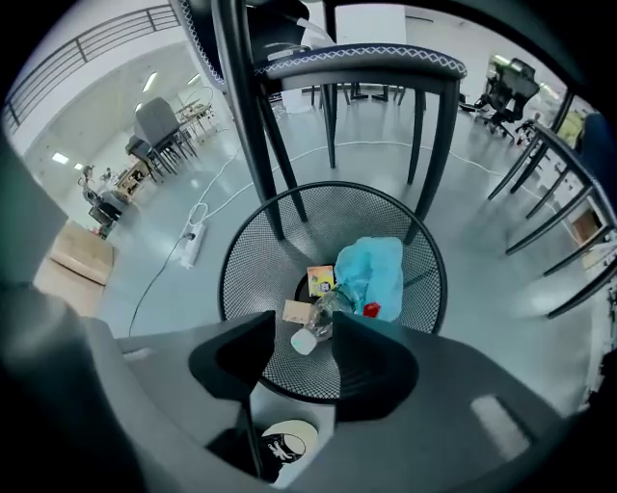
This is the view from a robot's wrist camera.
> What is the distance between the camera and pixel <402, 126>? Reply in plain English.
Looks like 80.7 cm.
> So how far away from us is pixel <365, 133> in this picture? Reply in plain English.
Pixel <365, 133> sits about 79.6 cm away.
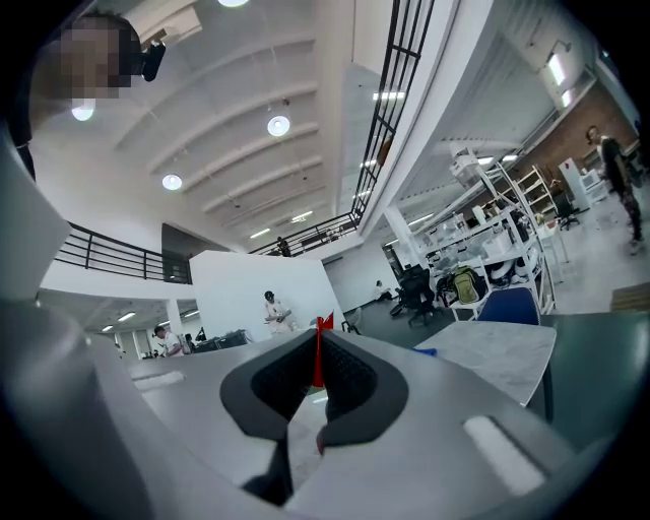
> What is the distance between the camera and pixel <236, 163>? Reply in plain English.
Looks like 434.4 cm.
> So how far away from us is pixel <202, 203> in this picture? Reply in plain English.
Pixel <202, 203> sits about 508.2 cm away.
